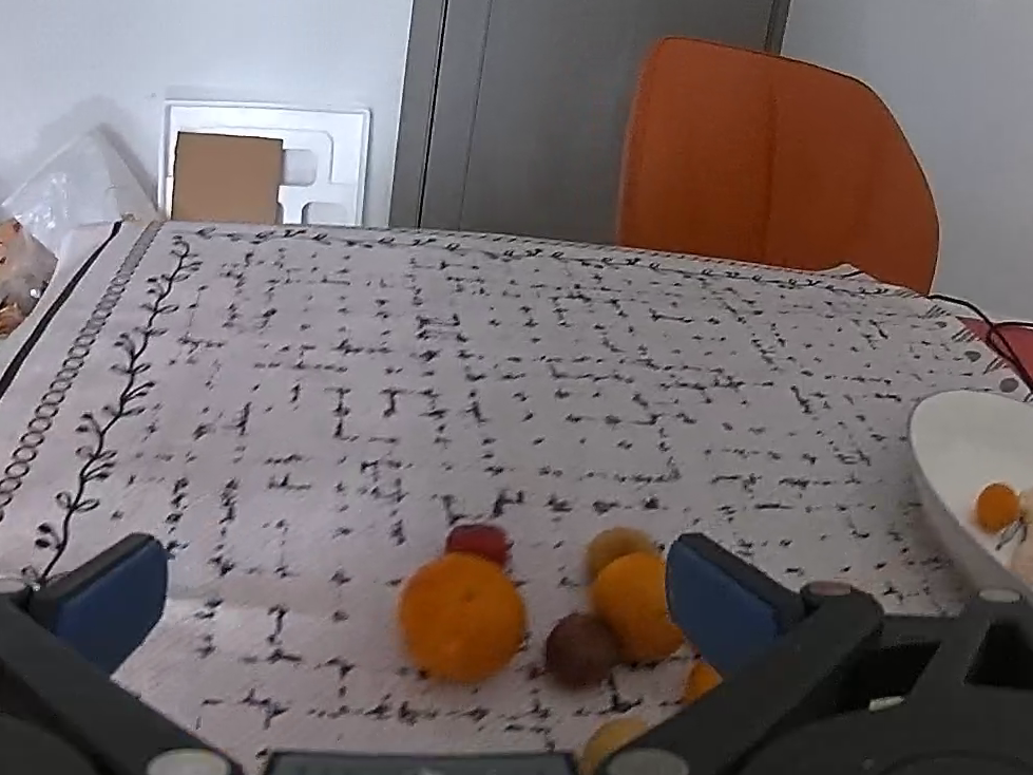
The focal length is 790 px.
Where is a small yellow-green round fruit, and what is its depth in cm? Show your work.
Position in the image: (613, 543)
Endpoints: (585, 562), (646, 533)
Size in the image = sqrt((646 - 585)^2 + (562 - 533)^2) = 68 px
Physical size ≈ 2.6 cm
Distance from the camera = focal length * physical size / size in the image = 790 * 2.6 / 68 = 30.2 cm
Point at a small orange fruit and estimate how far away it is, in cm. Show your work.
Position in the image: (460, 609)
Endpoints: (407, 649), (515, 587)
Size in the image = sqrt((515 - 407)^2 + (649 - 587)^2) = 125 px
Physical size ≈ 4.0 cm
Distance from the camera = focal length * physical size / size in the image = 790 * 4.0 / 125 = 25.3 cm
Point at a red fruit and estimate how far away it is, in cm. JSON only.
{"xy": [460, 533], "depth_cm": 28.6}
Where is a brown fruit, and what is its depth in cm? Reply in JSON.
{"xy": [584, 647], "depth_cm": 24.3}
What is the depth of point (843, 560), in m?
0.313
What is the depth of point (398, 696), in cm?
24.1
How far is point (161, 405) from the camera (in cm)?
36.0
